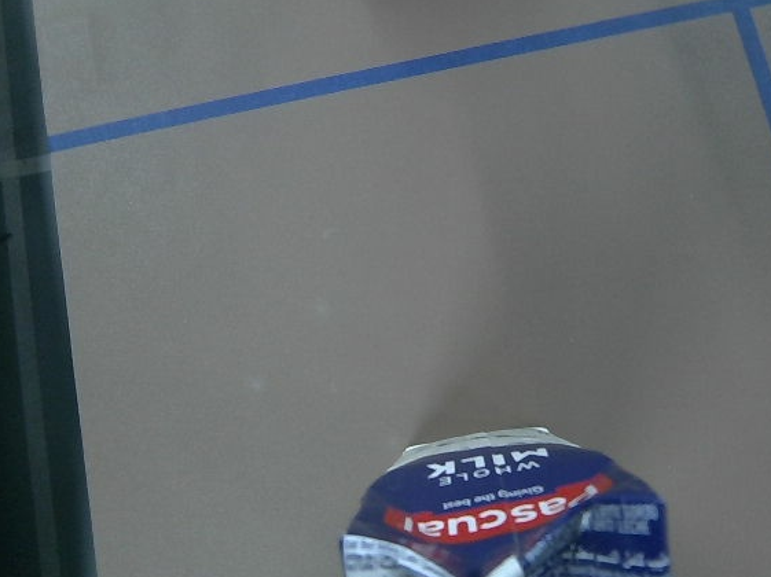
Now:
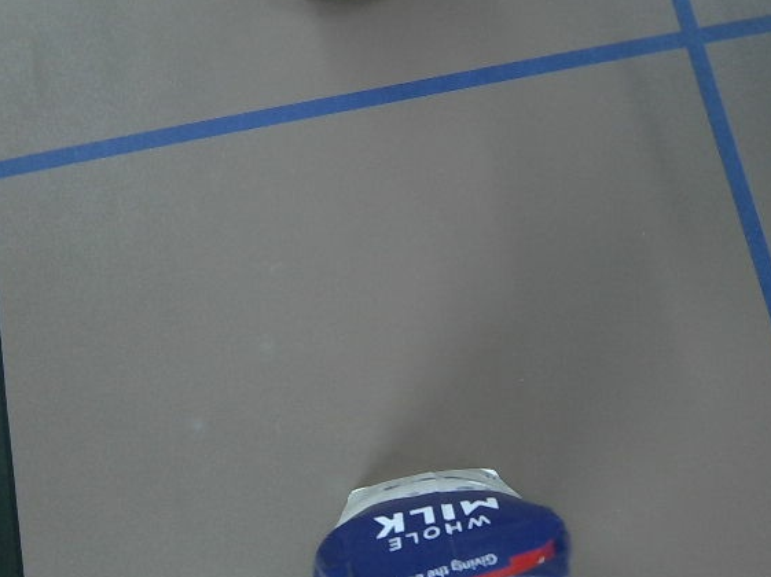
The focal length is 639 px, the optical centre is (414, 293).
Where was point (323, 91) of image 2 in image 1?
[372, 61]
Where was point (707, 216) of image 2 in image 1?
[754, 179]
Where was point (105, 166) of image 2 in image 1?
[162, 137]
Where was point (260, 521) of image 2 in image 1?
[317, 477]
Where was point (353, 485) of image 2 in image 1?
[407, 443]
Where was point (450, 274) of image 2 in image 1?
[499, 238]
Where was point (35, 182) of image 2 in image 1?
[95, 153]
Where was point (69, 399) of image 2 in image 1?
[132, 360]
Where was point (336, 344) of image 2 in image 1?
[388, 306]
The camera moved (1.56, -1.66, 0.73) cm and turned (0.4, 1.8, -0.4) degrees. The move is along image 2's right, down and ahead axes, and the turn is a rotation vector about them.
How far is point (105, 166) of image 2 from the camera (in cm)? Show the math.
Same point in image 1: (162, 137)
Lens distortion: small
Without the rotation = (162, 137) rotated by (-0.4, -1.8, 0.4) degrees = (140, 138)
Parallax in x = 140 - 105 = 35 px
Pixels from centre = 140 - 414 = -274 px
Depth = (focal length * move right - pixels from centre * move ahead) / parallax = (639 * 1.56 - (-274) * 0.73) / 35 = (996.84 - (-200.02)) / 35 = 1196.86 / 35 = 34.2 cm
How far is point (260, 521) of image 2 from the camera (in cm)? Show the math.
Same point in image 1: (317, 477)
Lens distortion: small
Without the rotation = (317, 477) rotated by (-0.4, -1.8, 0.4) degrees = (295, 482)
Parallax in y = 482 - 521 = -39 px
Pixels from centre = 482 - 293 = 189 px
Depth = (focal length * move down - pixels from centre * move ahead) / parallax = (639 * (-1.66) - 189 * 0.73) / (-39) = (-1060.74 - 137.97) / (-39) = -1198.71 / (-39) = 30.7 cm
